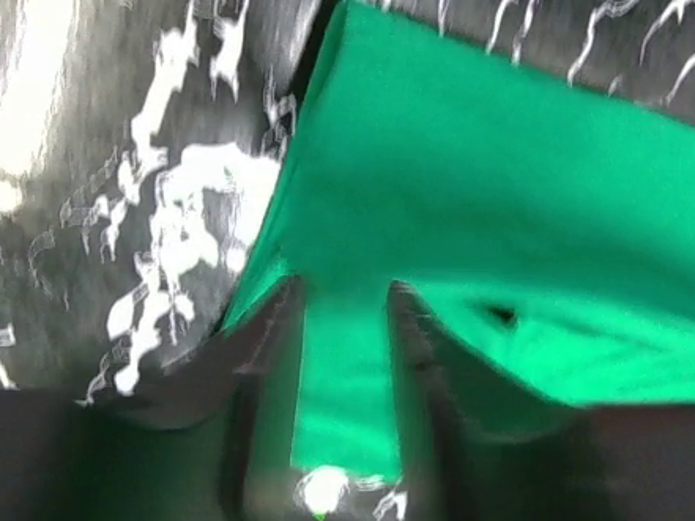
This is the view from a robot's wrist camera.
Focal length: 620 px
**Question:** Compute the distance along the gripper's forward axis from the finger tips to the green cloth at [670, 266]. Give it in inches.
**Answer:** 2.8

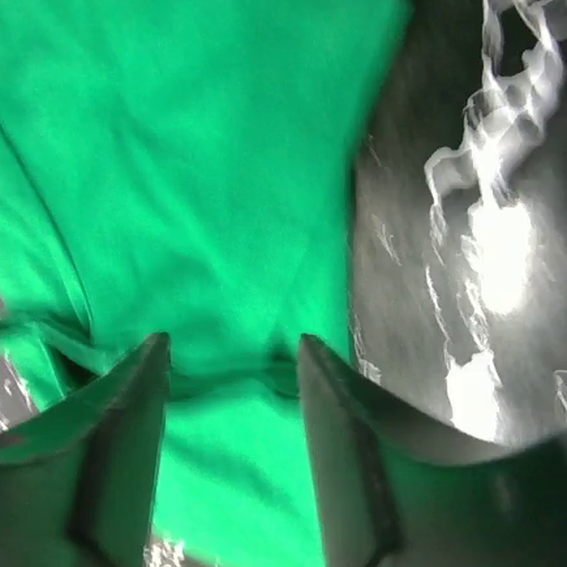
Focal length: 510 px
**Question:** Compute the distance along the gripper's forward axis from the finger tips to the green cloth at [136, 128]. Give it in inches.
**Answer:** 3.3

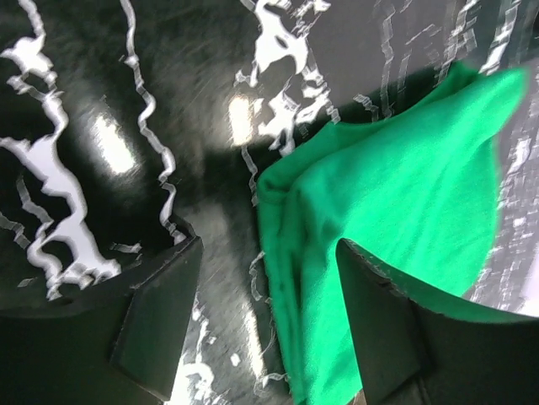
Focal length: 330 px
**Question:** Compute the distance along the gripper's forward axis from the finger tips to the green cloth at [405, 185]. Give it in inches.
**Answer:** 1.8

